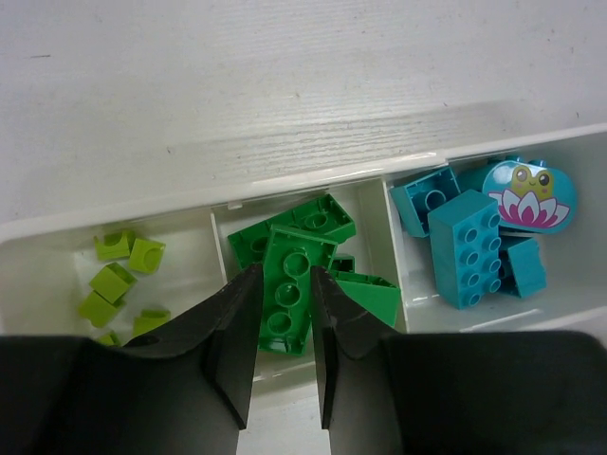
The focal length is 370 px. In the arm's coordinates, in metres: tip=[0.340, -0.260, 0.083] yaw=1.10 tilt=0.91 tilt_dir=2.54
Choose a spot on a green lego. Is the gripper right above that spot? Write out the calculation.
Green lego: at (296, 250)
Spot straight below the gripper: (283, 267)
Error right in the image ≈ 0.006 m
Error up in the image ≈ 0.009 m
Image right, in the arm's axes = (cos(yaw), sin(yaw)) = (cos(1.10), sin(1.10)) = (0.454, 0.891)
Image up, in the arm's axes = (-sin(yaw), cos(yaw)) = (-0.891, 0.454)
Move = error right · image right + error up · image up = 0.006 · (0.454, 0.891) + 0.009 · (-0.891, 0.454) = (-0.005, 0.009) m
Goal = tip + move = (0.340, -0.260) + (-0.005, 0.009) = (0.335, -0.251) m
Distance to move = √((-0.005)² + 0.009²) = 0.010 m
Lined up (within 0.02 m)? 0.010 < 0.02, so yes
